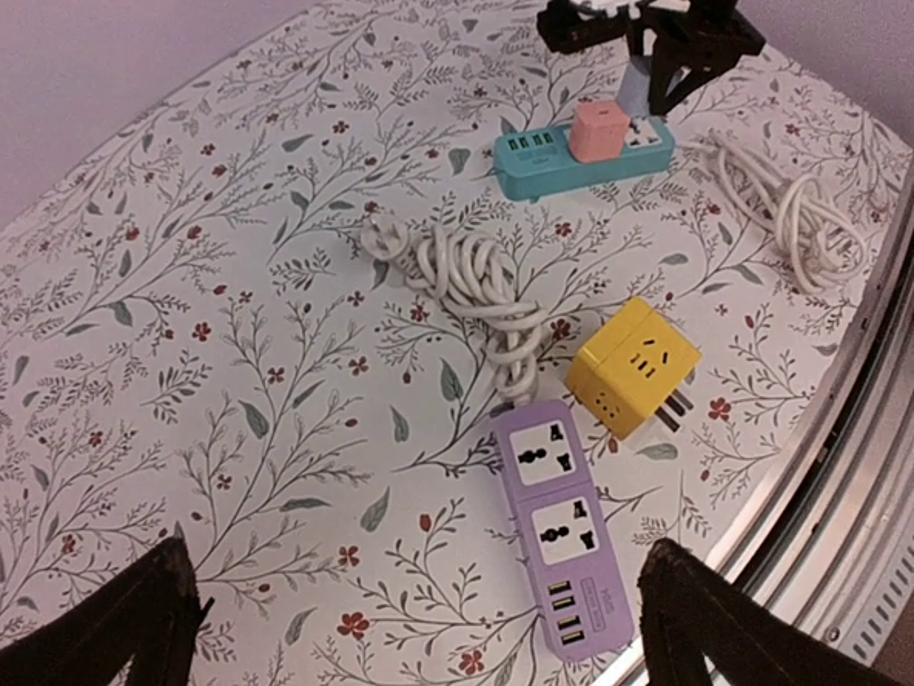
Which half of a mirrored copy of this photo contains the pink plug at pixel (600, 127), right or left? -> left
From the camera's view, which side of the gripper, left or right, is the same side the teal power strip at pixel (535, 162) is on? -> right
